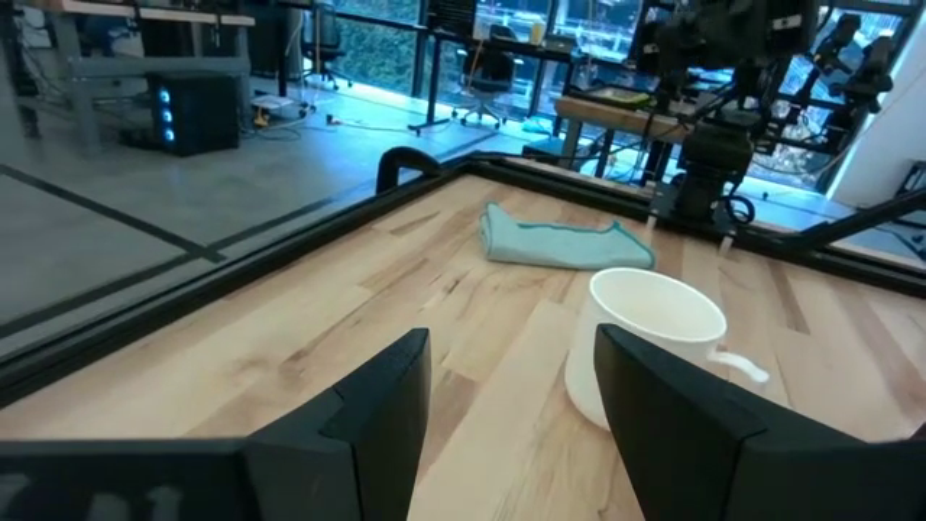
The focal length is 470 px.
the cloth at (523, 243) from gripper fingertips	42.9 centimetres
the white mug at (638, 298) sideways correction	10.9 centimetres to the right
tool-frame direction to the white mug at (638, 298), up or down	down
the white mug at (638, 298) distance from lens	32.8 centimetres
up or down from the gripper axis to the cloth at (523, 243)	down
